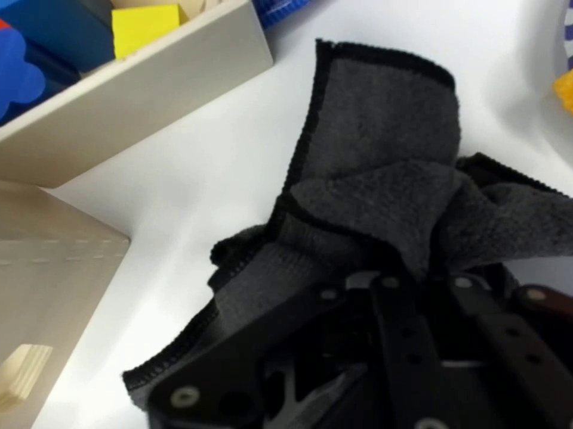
How far away does pixel <256, 285> sit from the point where this was shot in cm? No need to be exact. Leave out the unit.
14
closest to cam between pixel <28, 366> and pixel <446, 278>?
pixel <446, 278>
Which object, pixel <9, 248> or pixel <110, 186>, has more distance to the camera?
pixel <110, 186>
From this vantage point, how far off is pixel <91, 371> in cm? No need to be exact. Leave out the unit.
22
